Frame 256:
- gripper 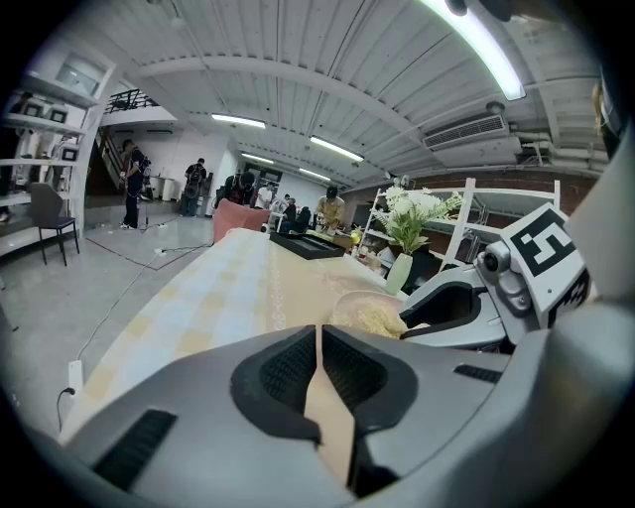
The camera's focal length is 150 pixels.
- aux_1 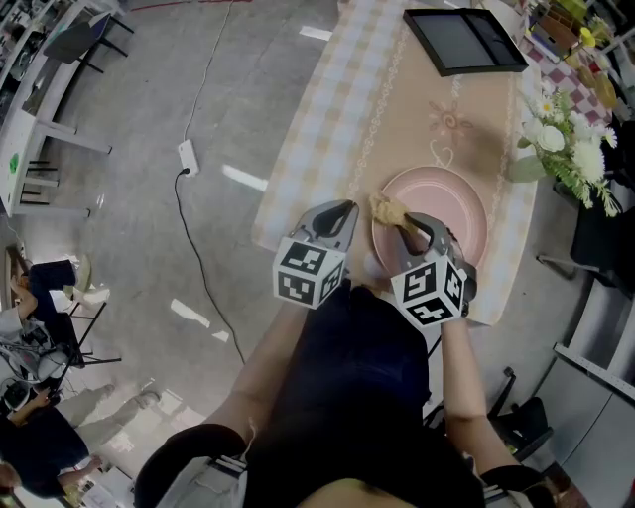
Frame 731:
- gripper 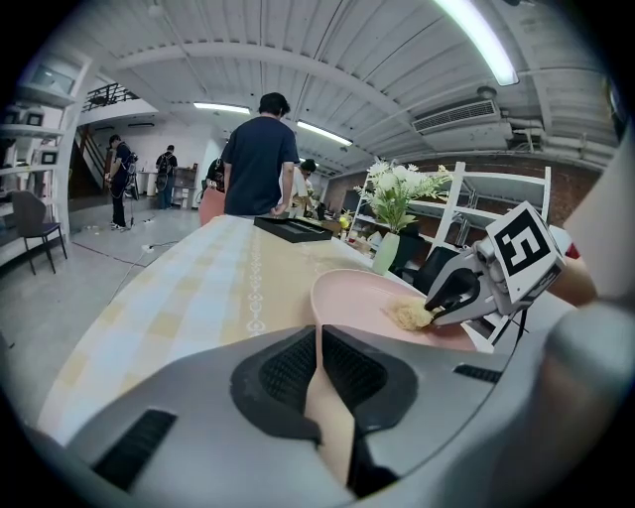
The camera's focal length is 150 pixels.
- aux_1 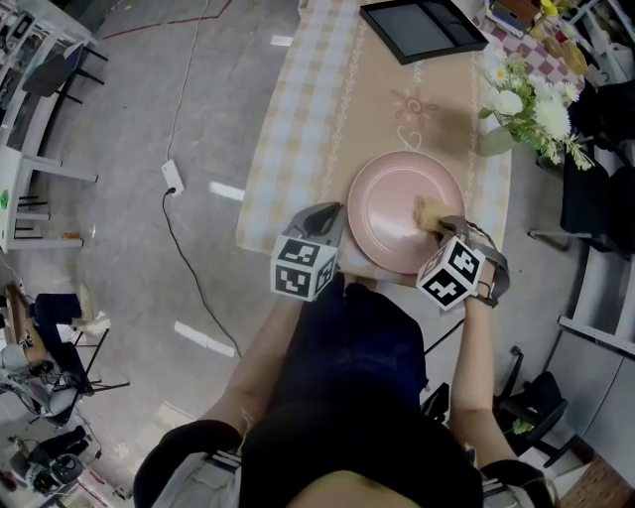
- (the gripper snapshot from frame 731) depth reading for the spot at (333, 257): 0.47 metres
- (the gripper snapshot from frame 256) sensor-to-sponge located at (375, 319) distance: 0.12 metres
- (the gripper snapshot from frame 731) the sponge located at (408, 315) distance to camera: 0.19 metres
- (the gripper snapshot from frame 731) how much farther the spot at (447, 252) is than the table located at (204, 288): 1.04 metres
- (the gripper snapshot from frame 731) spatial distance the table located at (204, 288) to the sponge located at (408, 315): 0.29 metres
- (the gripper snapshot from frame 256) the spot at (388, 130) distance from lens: 2.10 metres
